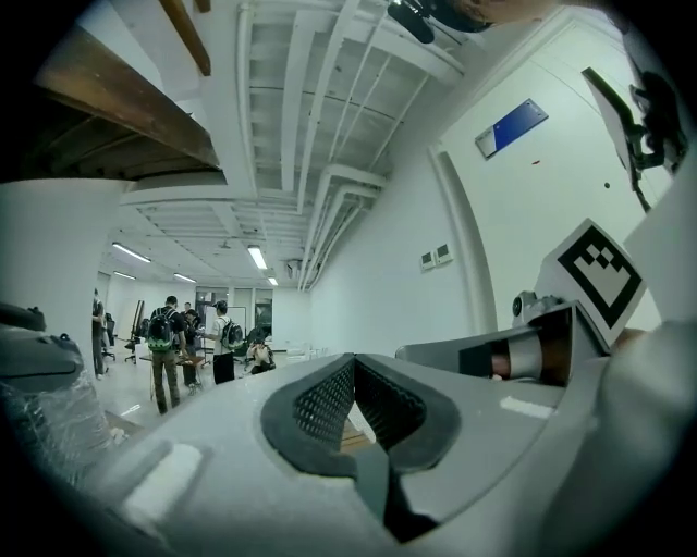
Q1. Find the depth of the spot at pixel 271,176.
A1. I'd estimate 134 cm.

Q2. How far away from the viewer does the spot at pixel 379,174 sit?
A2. Roughly 118 cm from the viewpoint.

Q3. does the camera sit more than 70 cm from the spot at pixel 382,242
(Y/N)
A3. Y

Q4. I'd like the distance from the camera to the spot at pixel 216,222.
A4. 177 cm, roughly.

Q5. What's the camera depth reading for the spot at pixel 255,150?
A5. Somewhere near 106 cm.

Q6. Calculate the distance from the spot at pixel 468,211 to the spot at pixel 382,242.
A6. ~71 cm

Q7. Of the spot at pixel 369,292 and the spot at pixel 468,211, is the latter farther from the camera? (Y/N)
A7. N

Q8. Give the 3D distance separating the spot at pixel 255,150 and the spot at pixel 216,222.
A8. Estimated: 127 cm.

